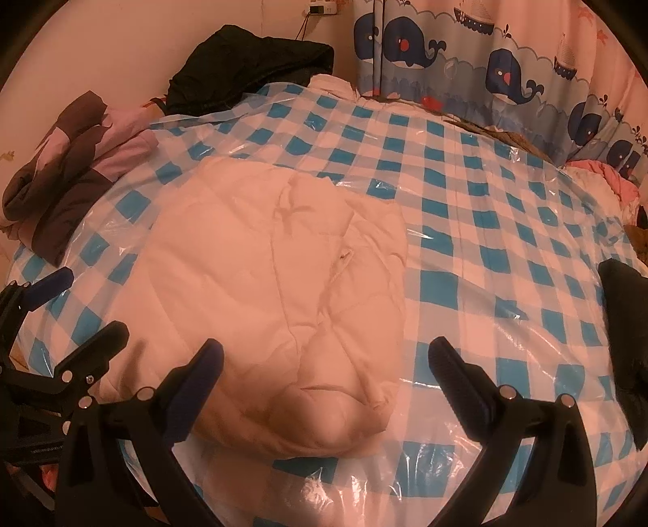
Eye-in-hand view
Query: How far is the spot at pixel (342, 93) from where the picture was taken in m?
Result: About 0.666 meters.
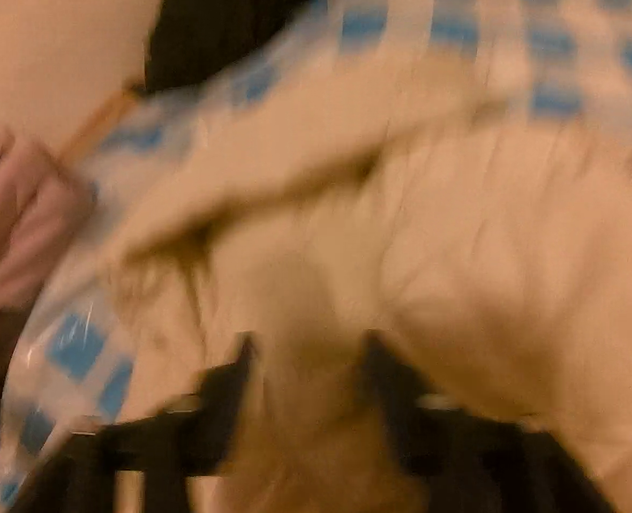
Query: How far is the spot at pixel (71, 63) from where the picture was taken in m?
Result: About 0.404 meters.
